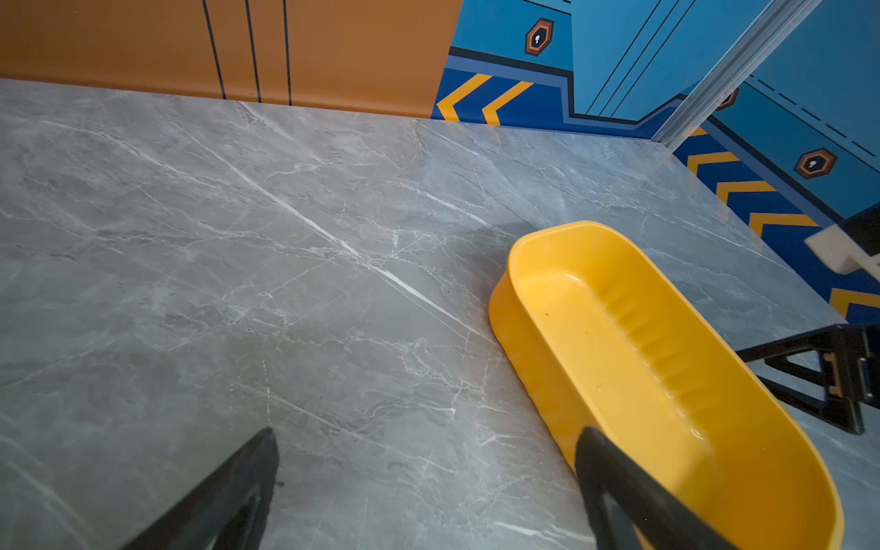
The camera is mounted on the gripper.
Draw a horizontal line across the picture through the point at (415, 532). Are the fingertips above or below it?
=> above
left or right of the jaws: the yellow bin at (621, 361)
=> right
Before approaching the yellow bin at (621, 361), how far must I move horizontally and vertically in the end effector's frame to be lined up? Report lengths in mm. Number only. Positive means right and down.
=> 186, 119
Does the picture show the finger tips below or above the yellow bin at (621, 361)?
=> below
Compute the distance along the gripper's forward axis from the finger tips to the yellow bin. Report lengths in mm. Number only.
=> 166
